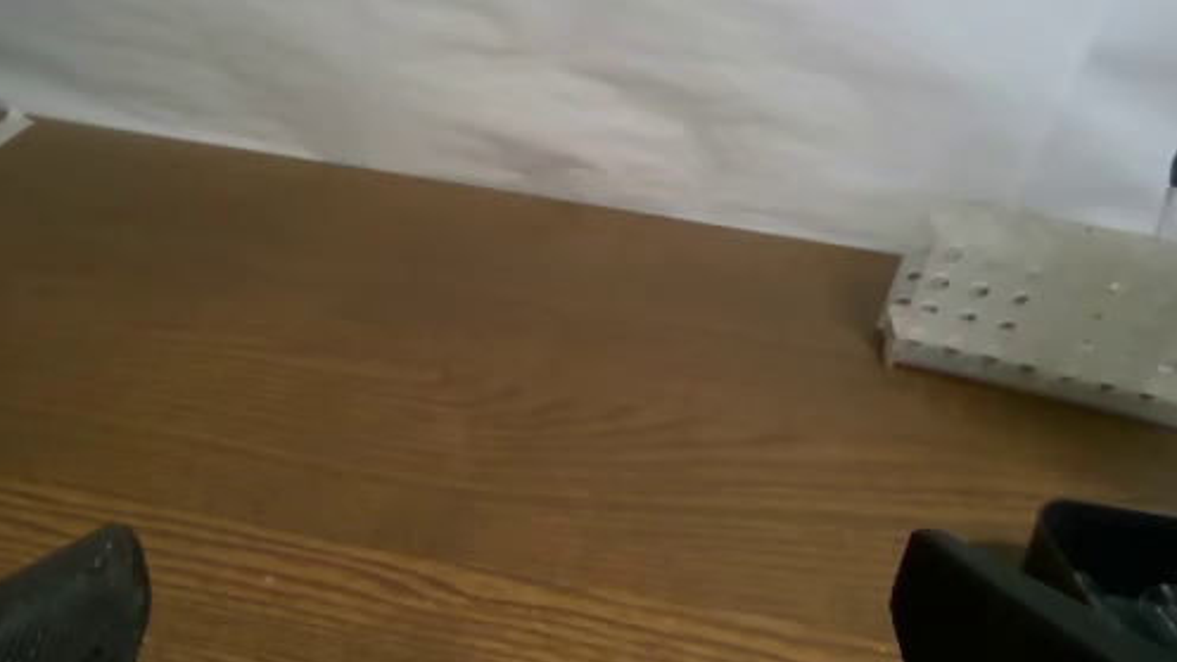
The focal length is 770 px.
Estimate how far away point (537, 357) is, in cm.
43.7
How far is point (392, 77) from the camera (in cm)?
60.9
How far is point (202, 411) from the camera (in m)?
0.37
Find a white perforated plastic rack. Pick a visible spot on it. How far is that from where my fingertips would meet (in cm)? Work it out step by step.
Where the fingertips would meet: pixel (518, 577), depth: about 9.7 cm
White perforated plastic rack: pixel (1109, 319), depth: about 42.4 cm
Ahead = object depth - fingertip depth = 42.4 - 9.7 = 32.7 cm
Right of the fingertips: about 32.9 cm
Down from the fingertips: about -2.2 cm
Distance = sqrt(ahead^2 + right^2 + down^2) = sqrt(32.7^2 + 32.9^2 + (-2.2)^2) = 46.4 cm
